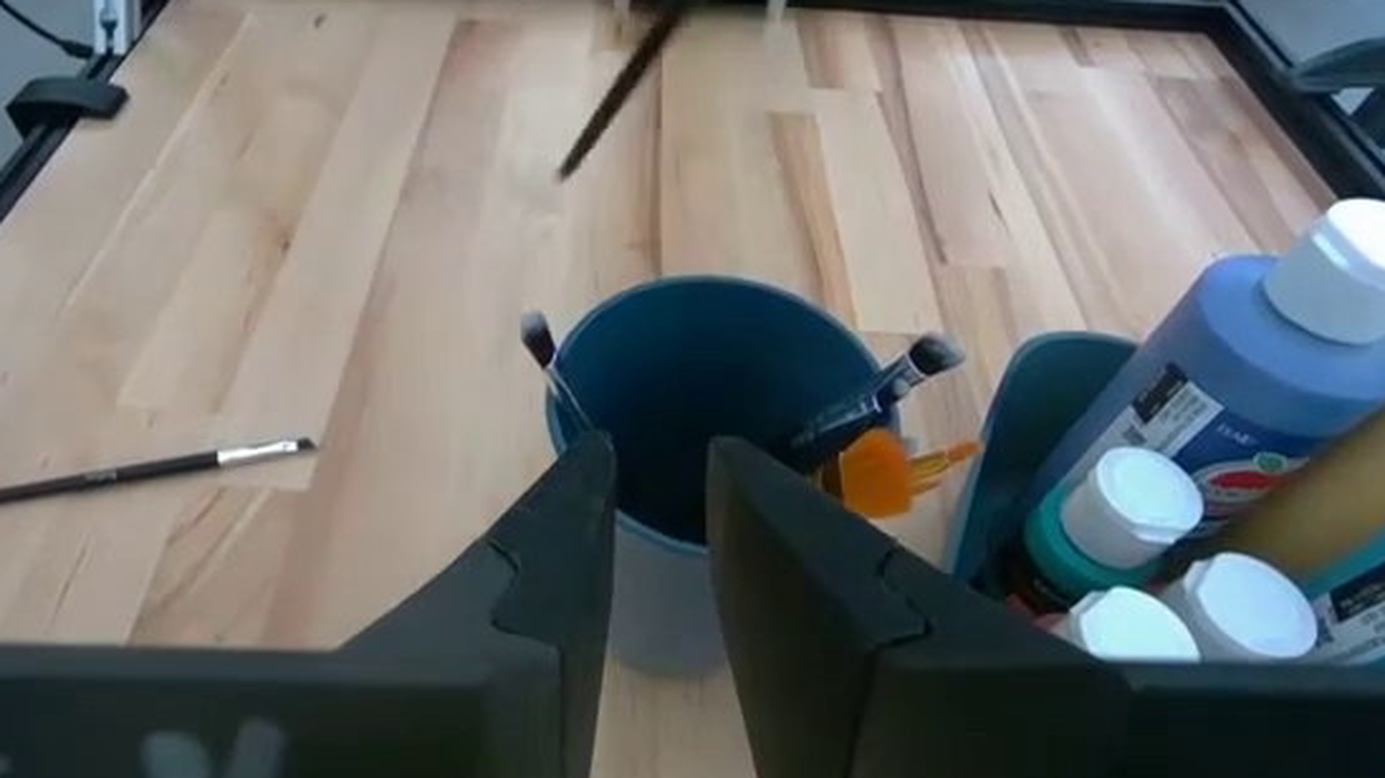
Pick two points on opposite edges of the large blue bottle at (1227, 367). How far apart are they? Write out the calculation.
True size ≈ 4.9 cm
Edge pixels: (1181, 303), (1297, 462)
Apparent size = √((1297 − 1181)² + (462 − 303)²) = 197 px
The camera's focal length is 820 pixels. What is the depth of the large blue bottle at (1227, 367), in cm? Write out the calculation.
Depth = focal length × true size / apparent size = 820 × 4.9 / 197 = 20.4 cm
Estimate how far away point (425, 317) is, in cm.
37.7
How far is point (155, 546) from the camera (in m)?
0.301
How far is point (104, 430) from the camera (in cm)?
33.1
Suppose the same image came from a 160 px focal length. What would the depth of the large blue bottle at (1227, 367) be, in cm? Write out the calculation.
Depth = focal length × true size / apparent size = 160 × 4.9 / 197 = 4.0 cm
